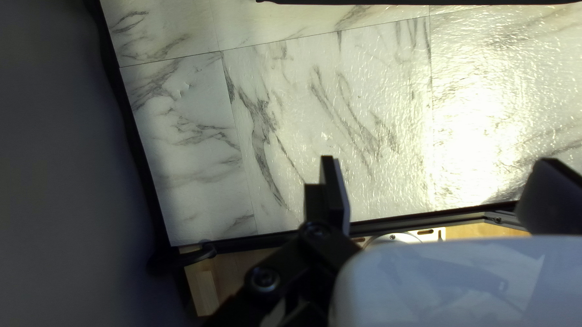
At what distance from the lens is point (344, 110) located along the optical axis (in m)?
0.507

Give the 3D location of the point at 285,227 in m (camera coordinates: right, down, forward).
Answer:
(-0.012, 0.098, 0.568)

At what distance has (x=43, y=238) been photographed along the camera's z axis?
14.06 inches

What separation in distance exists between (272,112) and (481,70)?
31.9cm

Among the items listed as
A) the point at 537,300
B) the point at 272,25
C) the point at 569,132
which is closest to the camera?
the point at 537,300

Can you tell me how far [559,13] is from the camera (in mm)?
461

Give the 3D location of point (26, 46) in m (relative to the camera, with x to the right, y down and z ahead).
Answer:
(-0.302, -0.142, 0.371)

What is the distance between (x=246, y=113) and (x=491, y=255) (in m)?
0.466

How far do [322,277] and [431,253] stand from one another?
0.038m

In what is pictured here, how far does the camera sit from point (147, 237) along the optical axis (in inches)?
22.17

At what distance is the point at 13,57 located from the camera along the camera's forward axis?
1.154 feet

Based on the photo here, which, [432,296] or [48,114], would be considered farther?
[48,114]

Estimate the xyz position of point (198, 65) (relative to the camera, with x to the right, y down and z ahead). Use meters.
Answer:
(-0.142, -0.159, 0.491)

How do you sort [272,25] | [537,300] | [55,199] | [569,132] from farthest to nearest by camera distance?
[569,132] > [272,25] > [55,199] > [537,300]

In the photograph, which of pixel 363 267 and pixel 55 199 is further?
pixel 55 199

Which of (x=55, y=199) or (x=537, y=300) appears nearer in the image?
(x=537, y=300)

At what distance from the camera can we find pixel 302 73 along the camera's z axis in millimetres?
492

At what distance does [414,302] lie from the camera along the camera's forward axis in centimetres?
6.4

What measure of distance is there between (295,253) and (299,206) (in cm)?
45.6

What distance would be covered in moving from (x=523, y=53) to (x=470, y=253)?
0.536 m

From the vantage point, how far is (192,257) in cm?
55.3

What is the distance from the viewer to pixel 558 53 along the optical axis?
476 mm

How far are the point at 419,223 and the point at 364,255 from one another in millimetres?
514
